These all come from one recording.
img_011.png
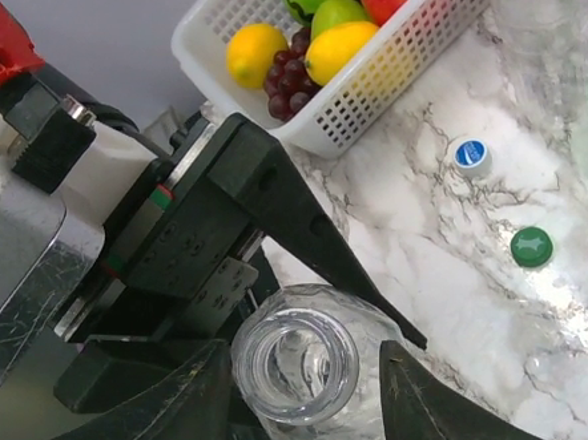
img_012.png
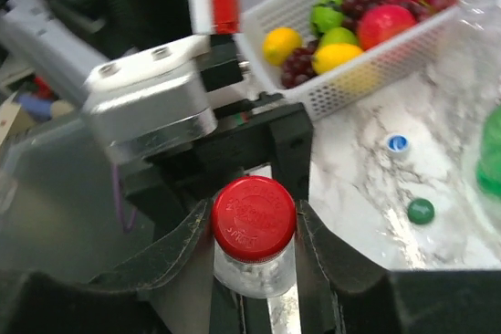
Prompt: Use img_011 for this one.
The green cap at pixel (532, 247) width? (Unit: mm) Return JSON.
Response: {"estimate_mm": 31}

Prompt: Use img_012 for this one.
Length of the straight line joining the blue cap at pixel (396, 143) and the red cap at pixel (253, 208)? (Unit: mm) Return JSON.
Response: {"estimate_mm": 391}

